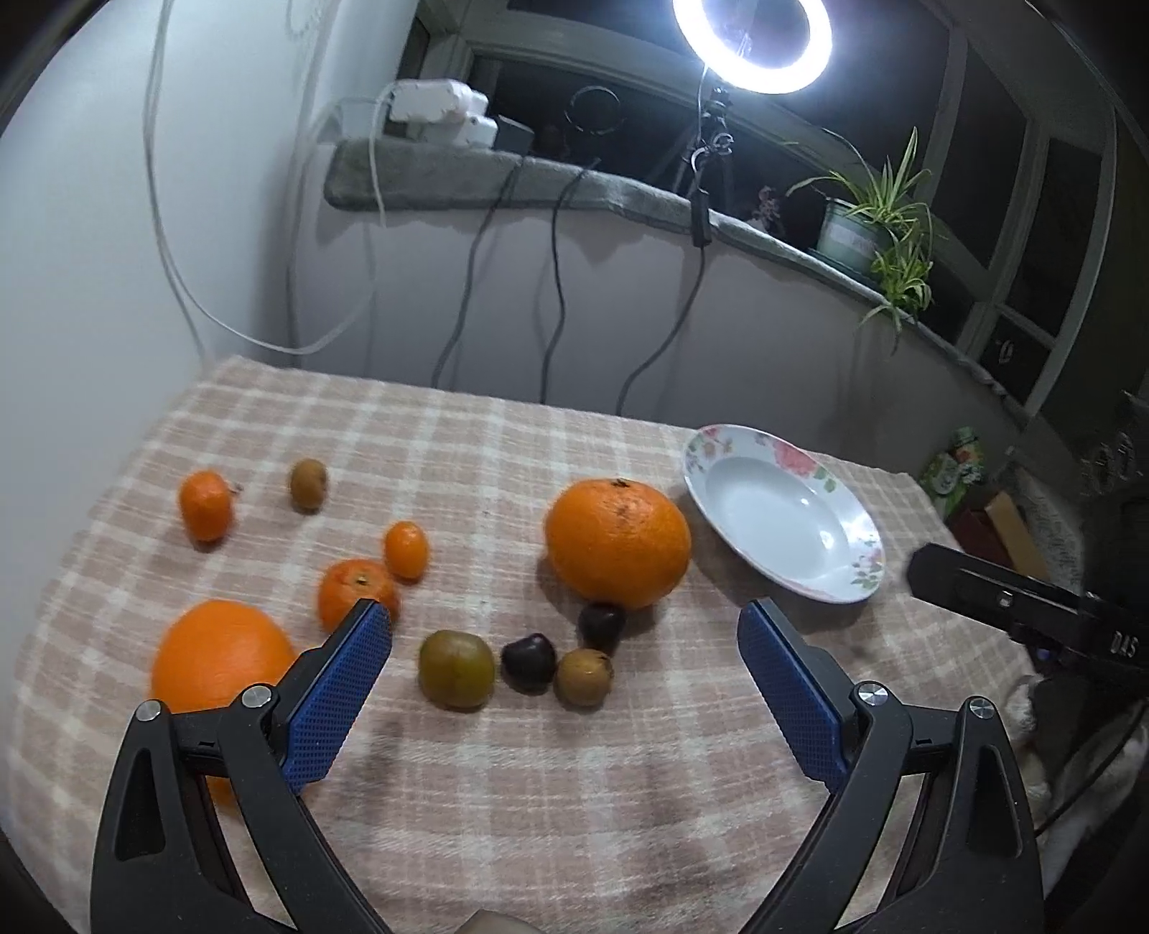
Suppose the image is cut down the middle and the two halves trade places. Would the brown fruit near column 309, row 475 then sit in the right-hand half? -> yes
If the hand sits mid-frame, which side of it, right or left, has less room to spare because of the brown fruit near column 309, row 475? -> left
